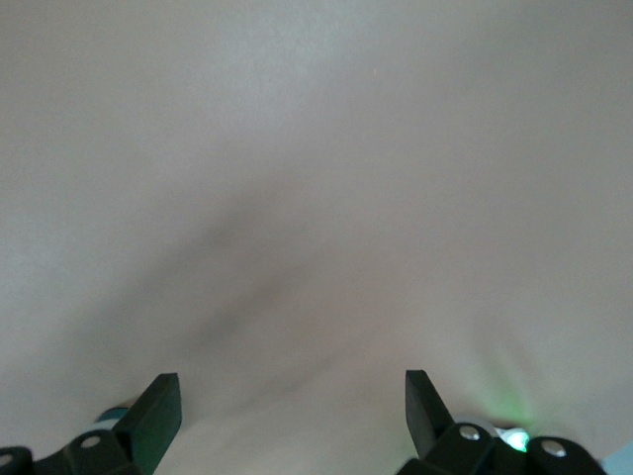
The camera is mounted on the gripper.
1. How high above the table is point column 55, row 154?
Approximately 0 mm.
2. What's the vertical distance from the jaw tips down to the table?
Approximately 317 mm.
